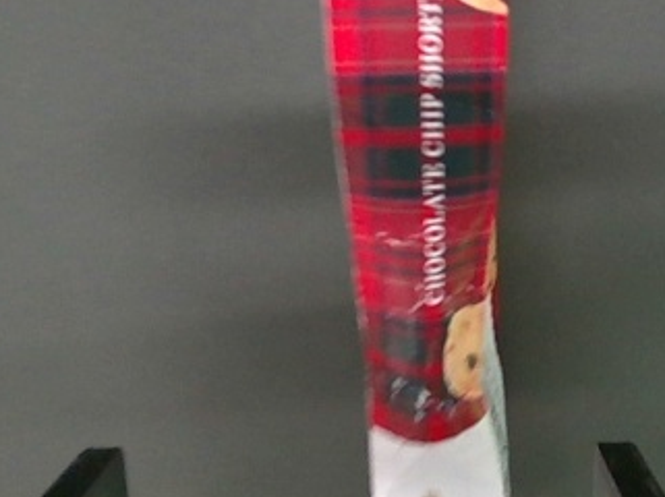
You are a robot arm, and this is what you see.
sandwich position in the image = not in the image
